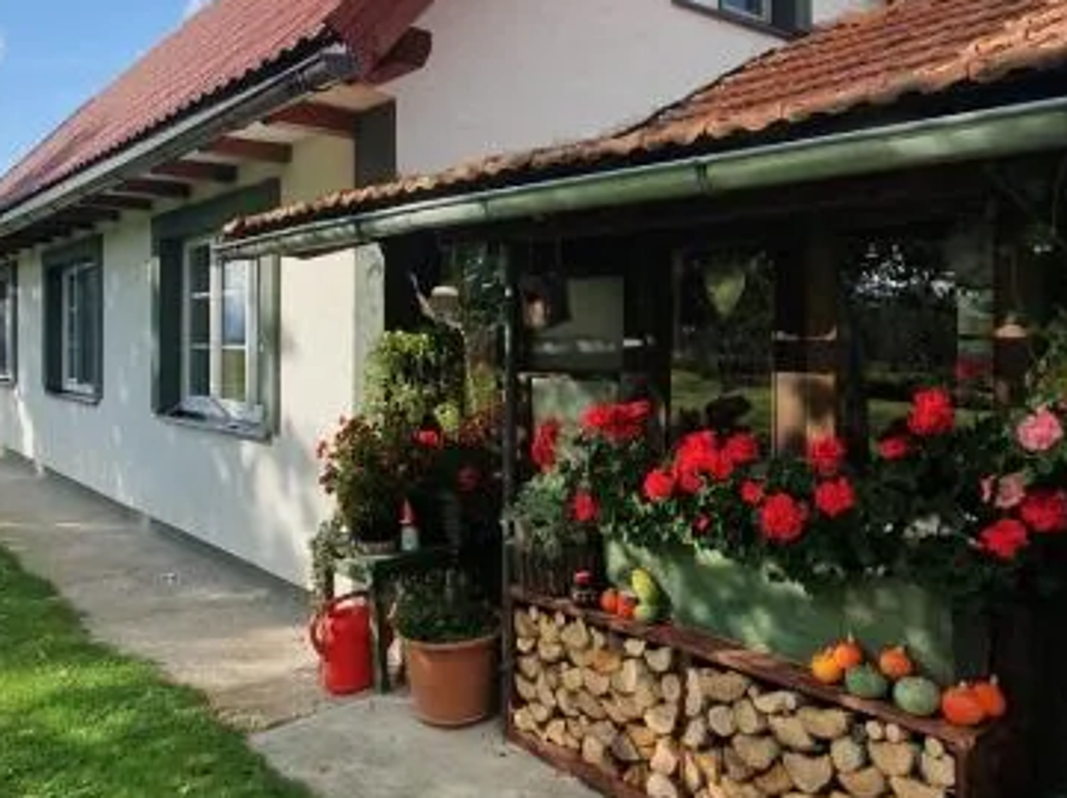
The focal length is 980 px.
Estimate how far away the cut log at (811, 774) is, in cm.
335.0
